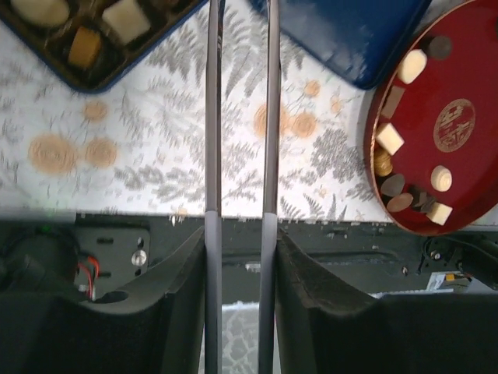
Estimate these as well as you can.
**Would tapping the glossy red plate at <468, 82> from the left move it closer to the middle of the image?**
no

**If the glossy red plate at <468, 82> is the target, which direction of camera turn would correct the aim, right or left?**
right

